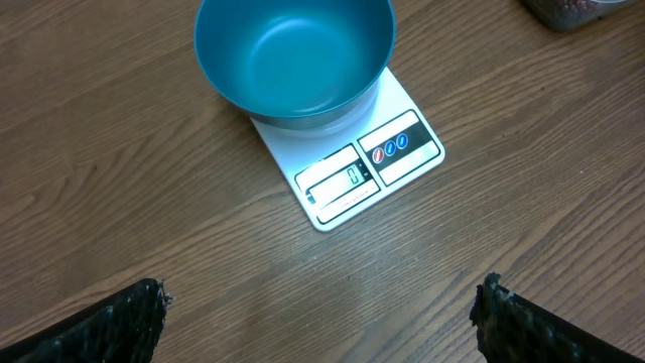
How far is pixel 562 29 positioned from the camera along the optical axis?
371 millimetres

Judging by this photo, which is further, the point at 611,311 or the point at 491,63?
the point at 491,63

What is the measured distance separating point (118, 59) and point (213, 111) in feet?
0.46

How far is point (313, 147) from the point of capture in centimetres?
32.5

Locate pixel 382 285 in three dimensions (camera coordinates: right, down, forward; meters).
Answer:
(0.056, 0.098, 0.312)

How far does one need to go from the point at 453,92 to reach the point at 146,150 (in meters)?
0.34

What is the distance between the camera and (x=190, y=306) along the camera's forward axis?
31.1cm

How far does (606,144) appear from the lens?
13.49 inches

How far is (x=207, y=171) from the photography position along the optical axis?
34.6 centimetres

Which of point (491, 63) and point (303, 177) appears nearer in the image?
point (303, 177)

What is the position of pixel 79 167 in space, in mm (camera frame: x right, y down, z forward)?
(-265, -16, 352)

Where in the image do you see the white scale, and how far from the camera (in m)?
(404, 151), 0.327 m

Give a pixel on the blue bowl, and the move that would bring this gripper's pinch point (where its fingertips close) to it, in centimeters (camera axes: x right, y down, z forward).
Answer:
(292, 61), offset (-3.0, -15.7, 23.6)

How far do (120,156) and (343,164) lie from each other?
0.24 m

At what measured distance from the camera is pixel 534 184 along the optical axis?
334mm

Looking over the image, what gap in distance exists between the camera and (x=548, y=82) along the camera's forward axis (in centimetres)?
36.3

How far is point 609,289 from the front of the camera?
30.6 cm

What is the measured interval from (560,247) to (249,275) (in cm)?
30.5
